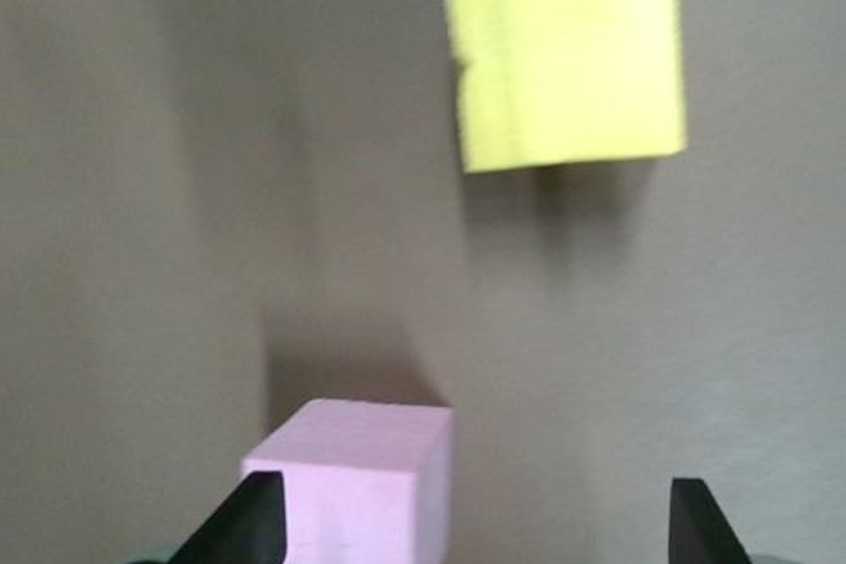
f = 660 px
Q: To shrink the gap between the pink block at [367, 466] and the yellow block at [566, 36], which way in the picture should the pink block at [367, 466] be slid, right or left?
A: right
Q: If this photo were flipped top-to-bottom, on which side would the yellow block at [566, 36] appear, left or right?
A: right
Q: Treated as a south-up map, would the pink block at [367, 466] lie to the north of the yellow block at [566, 36]?
A: yes
